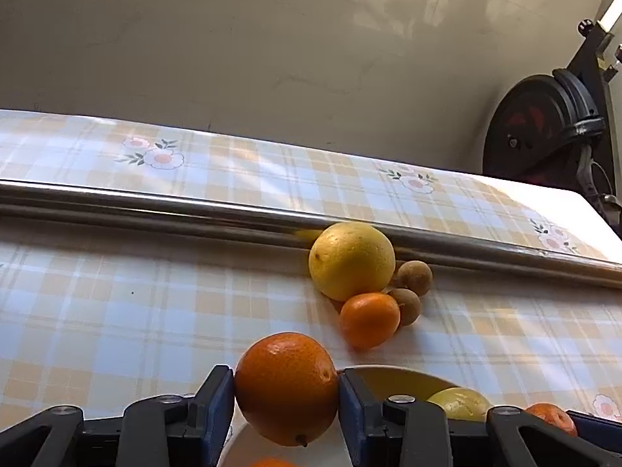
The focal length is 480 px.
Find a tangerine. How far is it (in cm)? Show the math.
Position in the image: (286, 379)
Opposite edges: (286, 332), (286, 445)
Apparent span = 445 - 332 = 113 px
True span ≈ 3.5 cm
Distance = focal length * true span / apparent span = 480 * 3.5 / 113 = 14.9 cm
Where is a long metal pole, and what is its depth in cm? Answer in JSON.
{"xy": [42, 202], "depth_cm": 32.4}
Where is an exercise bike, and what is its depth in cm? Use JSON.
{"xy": [548, 135], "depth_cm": 114.7}
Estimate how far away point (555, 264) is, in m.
0.41
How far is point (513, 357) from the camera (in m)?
0.34
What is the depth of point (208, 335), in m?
0.30
